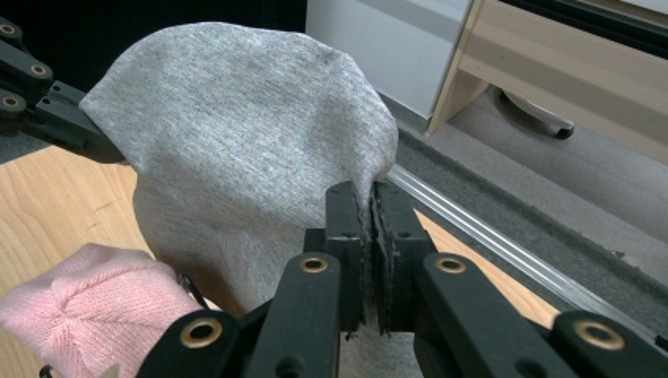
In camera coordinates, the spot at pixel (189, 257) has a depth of 0.18 metres.
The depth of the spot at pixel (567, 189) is 1.34 metres.
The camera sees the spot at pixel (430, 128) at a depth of 1.48 metres.
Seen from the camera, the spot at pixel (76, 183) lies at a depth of 0.43 metres.
